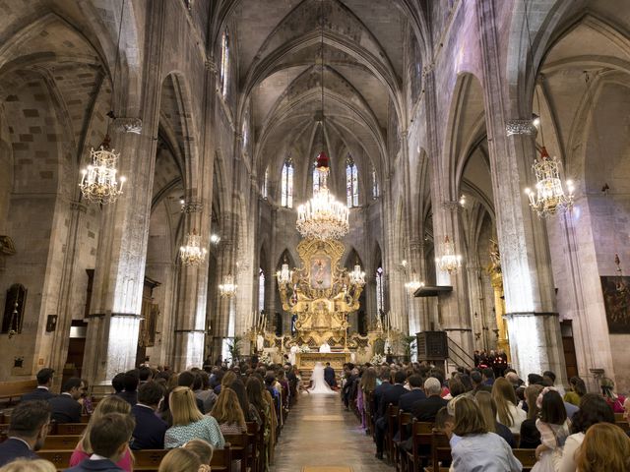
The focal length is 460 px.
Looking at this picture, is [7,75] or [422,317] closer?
[7,75]

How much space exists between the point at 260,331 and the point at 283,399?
13225mm

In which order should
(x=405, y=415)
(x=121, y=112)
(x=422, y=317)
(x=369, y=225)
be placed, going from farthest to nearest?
(x=369, y=225), (x=422, y=317), (x=121, y=112), (x=405, y=415)

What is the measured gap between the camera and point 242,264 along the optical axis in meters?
26.3

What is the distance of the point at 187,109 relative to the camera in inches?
641

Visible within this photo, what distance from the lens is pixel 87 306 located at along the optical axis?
1698cm

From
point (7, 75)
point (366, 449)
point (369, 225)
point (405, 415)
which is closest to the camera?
point (405, 415)

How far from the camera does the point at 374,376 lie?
10.1 m

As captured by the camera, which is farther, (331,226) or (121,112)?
(331,226)

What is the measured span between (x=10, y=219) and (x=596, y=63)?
2032 cm

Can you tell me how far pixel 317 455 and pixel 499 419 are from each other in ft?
12.9

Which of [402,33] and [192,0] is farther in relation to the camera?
[402,33]

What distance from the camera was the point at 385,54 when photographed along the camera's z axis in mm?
25156

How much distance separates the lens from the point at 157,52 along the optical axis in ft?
40.7

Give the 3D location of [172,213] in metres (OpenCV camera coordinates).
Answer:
(-8.21, -1.28, 26.81)

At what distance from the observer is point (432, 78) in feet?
61.1

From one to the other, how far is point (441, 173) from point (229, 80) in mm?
12127

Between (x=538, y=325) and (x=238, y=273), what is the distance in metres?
17.4

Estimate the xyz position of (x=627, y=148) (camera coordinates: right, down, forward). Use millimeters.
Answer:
(11381, -3172, 16922)

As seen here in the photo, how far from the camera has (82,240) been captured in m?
17.1

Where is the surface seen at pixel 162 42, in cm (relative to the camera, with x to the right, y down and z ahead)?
(-417, -530, 1273)

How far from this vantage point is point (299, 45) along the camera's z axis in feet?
85.4

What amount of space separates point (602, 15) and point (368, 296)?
23.7 m
